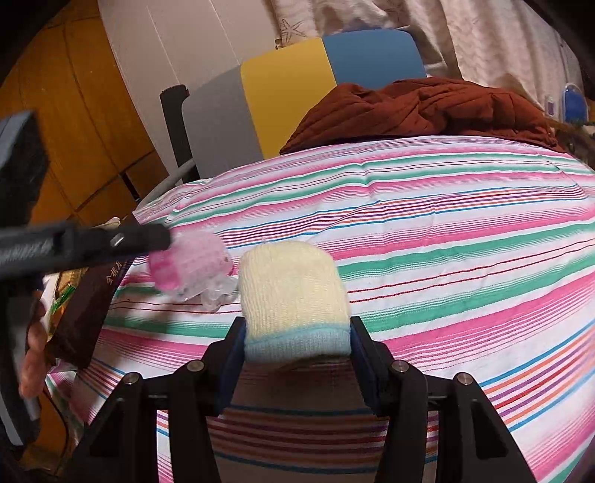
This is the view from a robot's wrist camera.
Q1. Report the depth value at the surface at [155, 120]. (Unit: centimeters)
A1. roughly 108.6 centimeters

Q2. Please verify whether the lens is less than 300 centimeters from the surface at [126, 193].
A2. yes

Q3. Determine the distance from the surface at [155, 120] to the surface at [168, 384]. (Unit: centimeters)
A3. roughly 167.6 centimeters

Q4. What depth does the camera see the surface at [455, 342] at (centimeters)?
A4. roughly 9.4 centimeters

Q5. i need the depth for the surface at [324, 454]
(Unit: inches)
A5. roughly 3.0 inches

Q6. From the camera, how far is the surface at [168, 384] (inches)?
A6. roughly 2.4 inches

